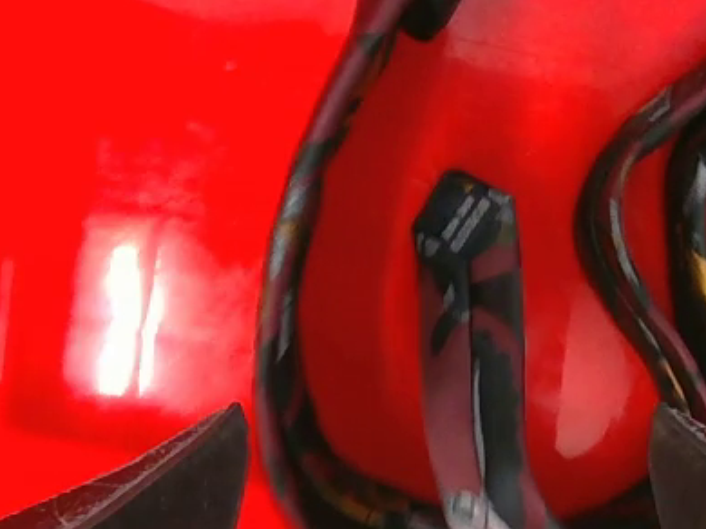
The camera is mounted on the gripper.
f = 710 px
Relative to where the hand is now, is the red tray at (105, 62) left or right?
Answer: To line up with the red tray, the gripper must shift left.
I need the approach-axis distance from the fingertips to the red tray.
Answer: Measured along the approach axis, the fingertips are short of the red tray by 11.1 cm.
